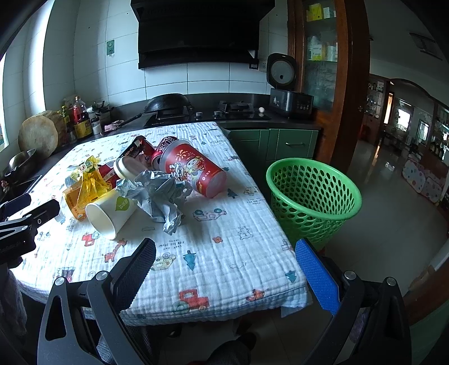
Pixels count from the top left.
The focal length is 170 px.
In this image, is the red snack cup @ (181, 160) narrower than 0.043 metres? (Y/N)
N
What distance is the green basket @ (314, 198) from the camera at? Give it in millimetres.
~539 millimetres
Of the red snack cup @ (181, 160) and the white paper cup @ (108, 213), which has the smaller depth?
the white paper cup
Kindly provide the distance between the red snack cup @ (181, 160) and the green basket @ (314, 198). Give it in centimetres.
~45.9 centimetres
